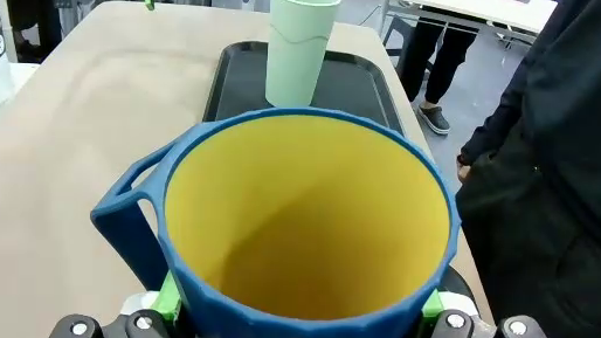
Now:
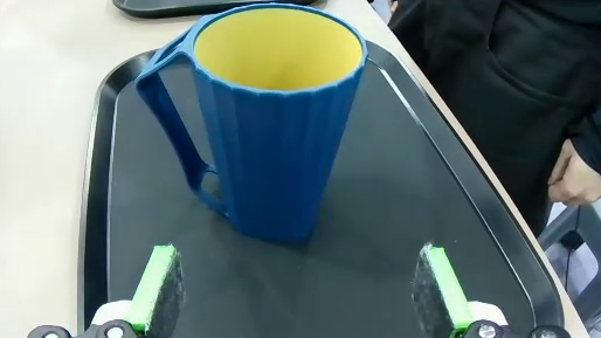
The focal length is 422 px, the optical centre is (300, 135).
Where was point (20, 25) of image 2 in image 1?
[93, 144]
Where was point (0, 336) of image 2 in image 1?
out of view
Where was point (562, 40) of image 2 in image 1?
out of view
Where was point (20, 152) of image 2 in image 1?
hidden
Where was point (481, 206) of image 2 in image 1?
out of view
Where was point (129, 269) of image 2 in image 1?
out of view
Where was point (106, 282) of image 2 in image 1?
out of view
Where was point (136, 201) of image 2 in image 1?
out of view
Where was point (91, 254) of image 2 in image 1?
out of view
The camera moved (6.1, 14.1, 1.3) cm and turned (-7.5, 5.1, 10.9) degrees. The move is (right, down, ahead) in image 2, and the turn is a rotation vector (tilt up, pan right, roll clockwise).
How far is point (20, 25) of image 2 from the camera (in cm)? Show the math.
In image 1: (93, 144)
Lens distortion: too large to triangulate
Depth ≈ 43.5 cm
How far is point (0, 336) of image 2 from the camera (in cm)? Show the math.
In image 1: out of view, so can't triangulate
Depth ≈ 18.2 cm
